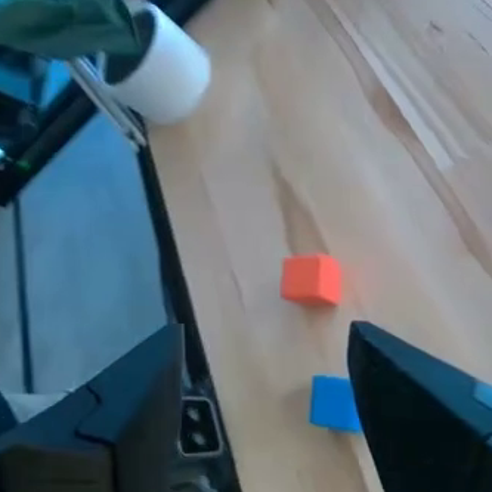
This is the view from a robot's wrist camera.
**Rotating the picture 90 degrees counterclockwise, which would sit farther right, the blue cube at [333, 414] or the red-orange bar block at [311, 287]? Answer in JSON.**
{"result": "the blue cube"}

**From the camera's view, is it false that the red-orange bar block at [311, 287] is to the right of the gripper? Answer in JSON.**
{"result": "no"}

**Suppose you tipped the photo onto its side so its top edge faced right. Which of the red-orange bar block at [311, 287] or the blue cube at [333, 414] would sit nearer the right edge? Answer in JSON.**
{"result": "the red-orange bar block"}

